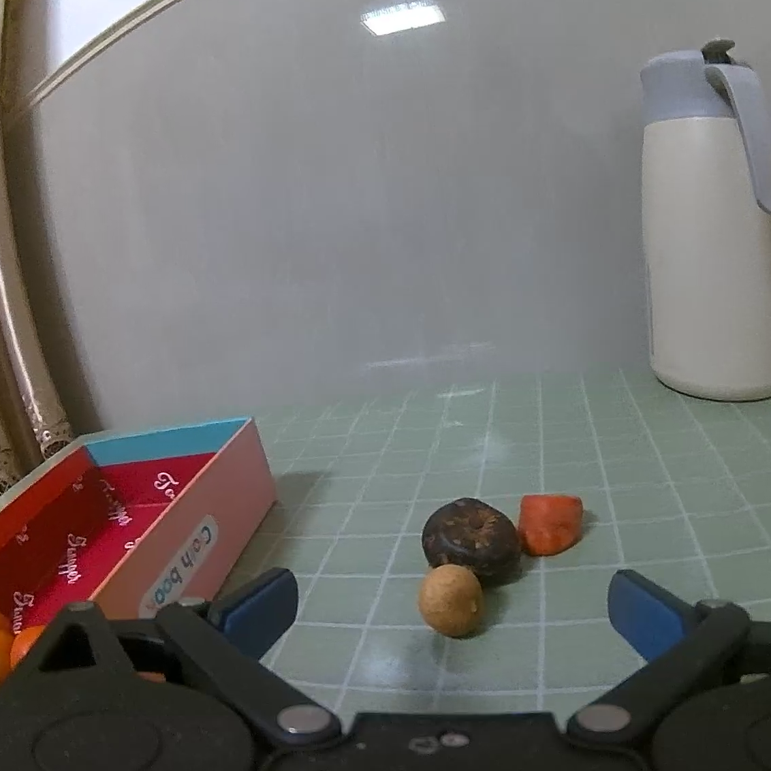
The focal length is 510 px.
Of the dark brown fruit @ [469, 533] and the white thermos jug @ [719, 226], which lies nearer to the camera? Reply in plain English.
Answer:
Of the two, the dark brown fruit @ [469, 533] and the white thermos jug @ [719, 226], the one nearest the camera is the dark brown fruit.
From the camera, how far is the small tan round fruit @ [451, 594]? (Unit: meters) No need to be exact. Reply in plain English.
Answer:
The small tan round fruit @ [451, 594] lies at roughly 0.18m from the camera.
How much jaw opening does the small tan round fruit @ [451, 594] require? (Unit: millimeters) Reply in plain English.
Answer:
The small tan round fruit @ [451, 594] measures 25mm across.
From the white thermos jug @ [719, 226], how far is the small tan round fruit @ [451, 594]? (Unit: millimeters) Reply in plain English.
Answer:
The Euclidean distance from the white thermos jug @ [719, 226] to the small tan round fruit @ [451, 594] measures 288mm.
